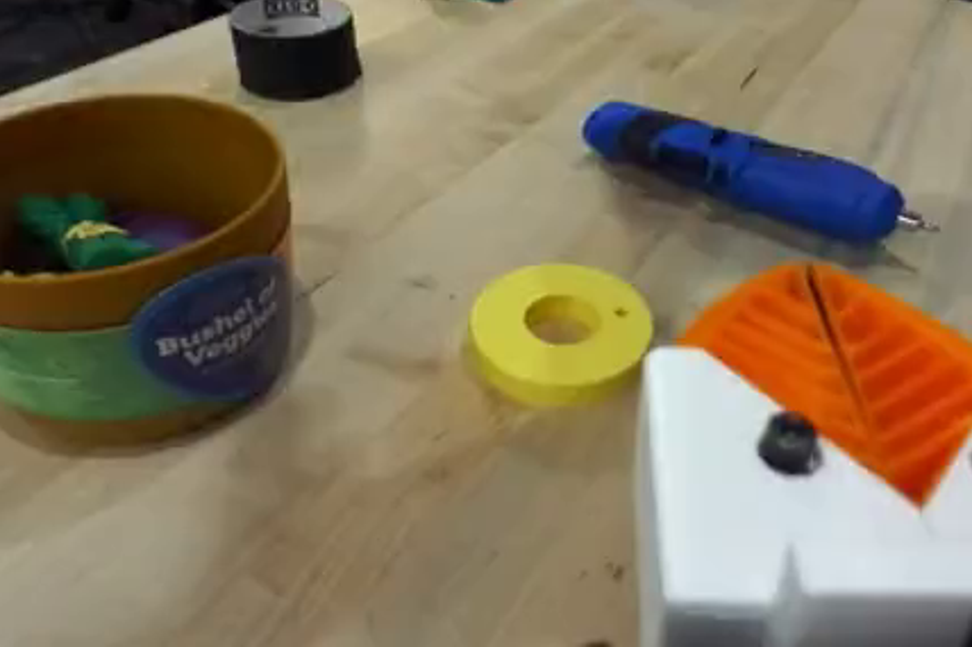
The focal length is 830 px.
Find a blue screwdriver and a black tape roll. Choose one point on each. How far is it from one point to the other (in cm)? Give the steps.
Blue screwdriver: at (746, 171), depth ≈ 49.5 cm
Black tape roll: at (296, 46), depth ≈ 57.0 cm
Gap in the image plane ≈ 31.1 cm
Depth gap = 57.0 - 49.5 = 7.5 cm
Distance = sqrt(gap in the image plane^2 + depth gap^2) = sqrt(31.1^2 + 7.5^2) = 32.0 cm
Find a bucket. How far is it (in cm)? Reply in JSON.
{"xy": [103, 321], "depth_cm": 28.5}
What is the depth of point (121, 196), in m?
0.395
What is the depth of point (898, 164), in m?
0.583
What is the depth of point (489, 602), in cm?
29.6
